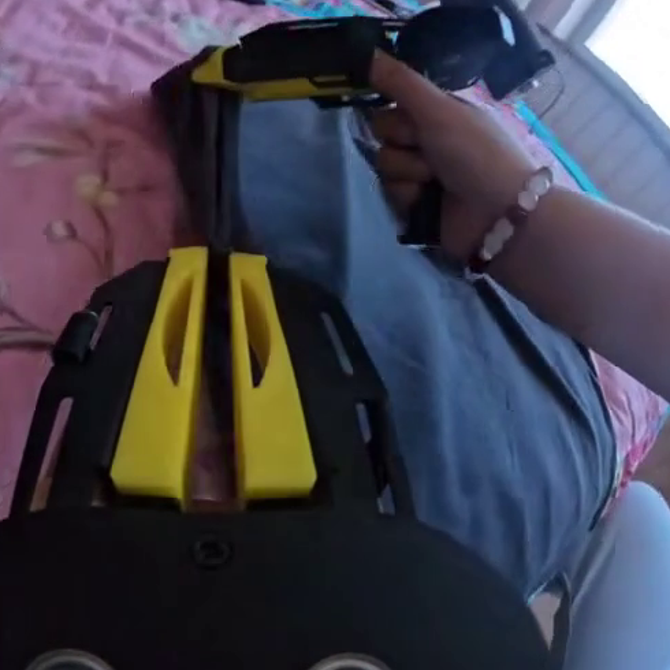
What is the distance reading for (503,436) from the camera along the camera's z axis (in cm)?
38.4

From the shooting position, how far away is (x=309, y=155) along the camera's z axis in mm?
407

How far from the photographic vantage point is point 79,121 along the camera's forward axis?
0.254 m

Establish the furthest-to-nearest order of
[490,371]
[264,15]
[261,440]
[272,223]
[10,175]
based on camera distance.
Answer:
[264,15] → [490,371] → [272,223] → [10,175] → [261,440]

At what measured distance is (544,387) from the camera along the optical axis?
46.5 centimetres

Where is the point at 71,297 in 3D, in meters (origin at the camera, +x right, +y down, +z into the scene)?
(-0.166, -0.018, 0.205)

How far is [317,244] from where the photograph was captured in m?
0.340

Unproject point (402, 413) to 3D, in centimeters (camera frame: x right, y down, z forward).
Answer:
(5.6, 6.4, 31.8)

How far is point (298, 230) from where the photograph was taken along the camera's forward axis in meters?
0.340

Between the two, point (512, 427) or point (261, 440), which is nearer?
point (261, 440)

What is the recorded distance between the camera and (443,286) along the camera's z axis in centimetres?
43.3

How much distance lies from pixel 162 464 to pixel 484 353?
0.407m

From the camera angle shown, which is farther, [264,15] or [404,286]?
[264,15]

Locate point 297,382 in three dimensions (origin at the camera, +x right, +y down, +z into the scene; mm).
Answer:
(-8, 10, 84)

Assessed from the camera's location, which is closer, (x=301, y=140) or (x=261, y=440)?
(x=261, y=440)

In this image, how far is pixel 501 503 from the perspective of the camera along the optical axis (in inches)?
13.74

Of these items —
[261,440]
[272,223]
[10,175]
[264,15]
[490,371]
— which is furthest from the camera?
[264,15]

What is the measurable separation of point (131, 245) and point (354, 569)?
0.854ft

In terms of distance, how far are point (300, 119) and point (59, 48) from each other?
0.314 meters

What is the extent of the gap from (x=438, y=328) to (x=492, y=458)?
137mm

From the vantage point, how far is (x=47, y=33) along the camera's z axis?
0.264 meters

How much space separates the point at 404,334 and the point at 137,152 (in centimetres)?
29.2

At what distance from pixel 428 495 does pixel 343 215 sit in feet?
0.867
